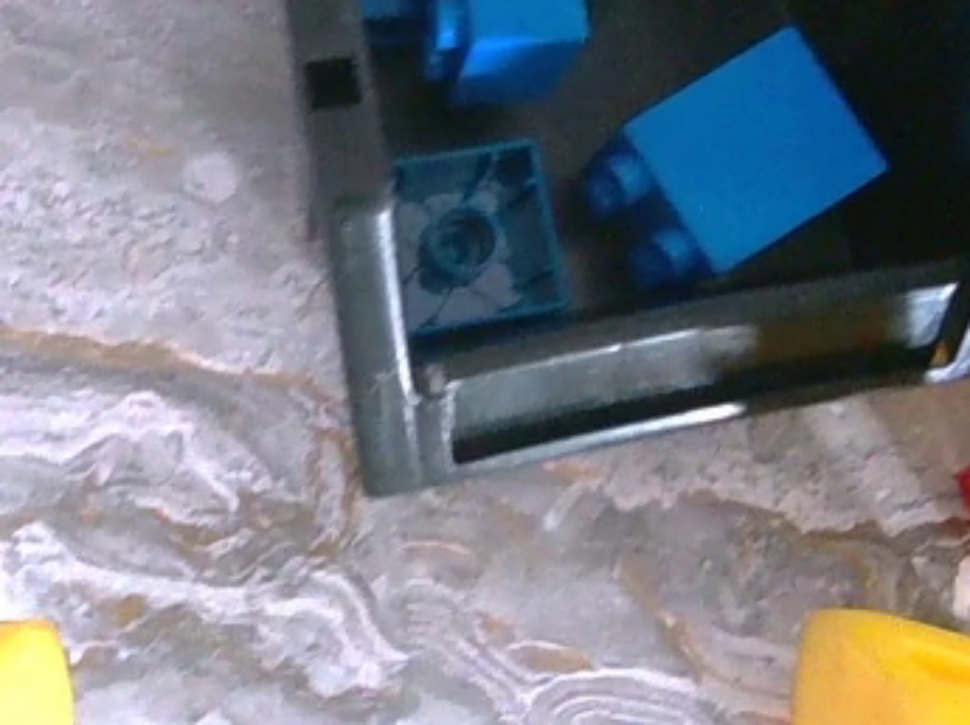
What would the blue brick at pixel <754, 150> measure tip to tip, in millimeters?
About 44mm.
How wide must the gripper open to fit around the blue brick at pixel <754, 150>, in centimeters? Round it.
Close to 3cm.
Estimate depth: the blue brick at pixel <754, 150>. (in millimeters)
Somewhere near 197mm.
